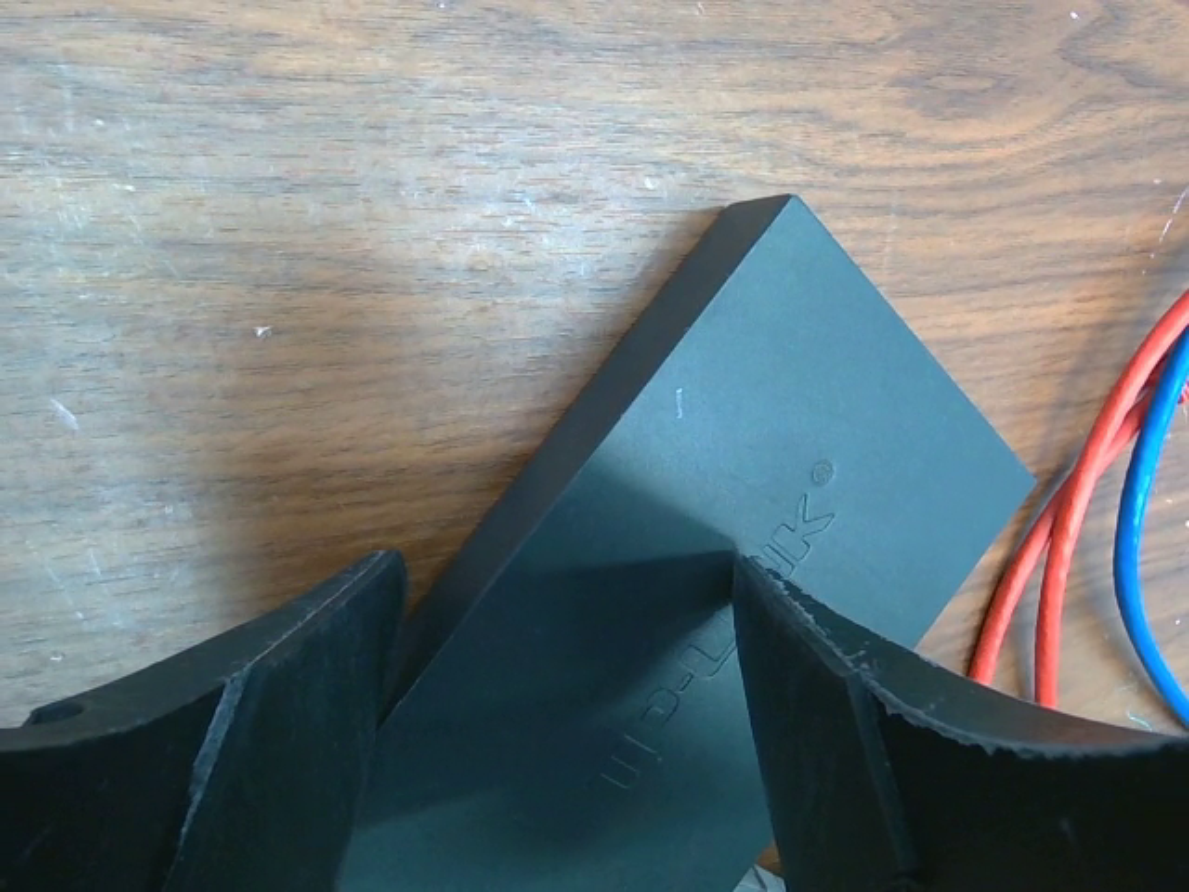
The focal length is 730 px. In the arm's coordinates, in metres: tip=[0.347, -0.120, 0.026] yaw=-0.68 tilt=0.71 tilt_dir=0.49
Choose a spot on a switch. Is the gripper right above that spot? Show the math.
Switch: at (744, 502)
Where the gripper would land: (566, 571)
Error right in the image ~ 0.035 m
Error up in the image ~ 0.014 m
Image right, in the arm's axes = (cos(yaw), sin(yaw)) = (cos(-0.68), sin(-0.68)) = (0.778, -0.629)
Image up, in the arm's axes = (-sin(yaw), cos(yaw)) = (0.629, 0.778)
Move = error right * image right + error up * image up = 0.035 * (0.778, -0.629) + 0.014 * (0.629, 0.778) = (0.036, -0.011) m
Goal = tip + move = (0.347, -0.120) + (0.036, -0.011) = (0.383, -0.131) m
Distance to move = sqrt(0.036**2 + (-0.011)**2) = 0.038 m
Lined up (within 0.02 m)? 0.038 >= 0.02, so no
